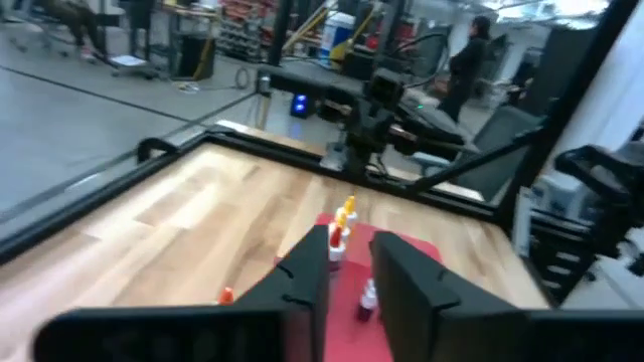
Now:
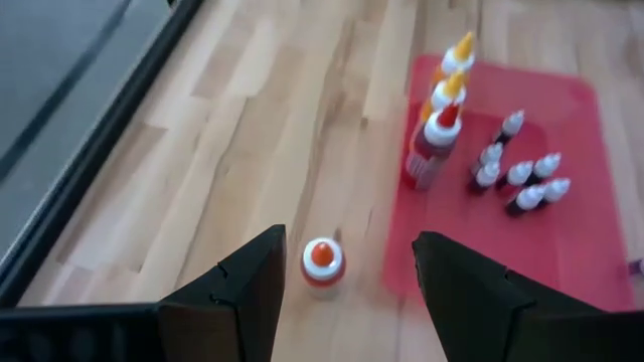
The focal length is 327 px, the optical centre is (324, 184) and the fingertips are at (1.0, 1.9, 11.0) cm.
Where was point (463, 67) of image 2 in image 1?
[348, 216]
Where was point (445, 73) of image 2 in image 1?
[336, 218]
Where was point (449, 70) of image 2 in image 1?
[339, 215]
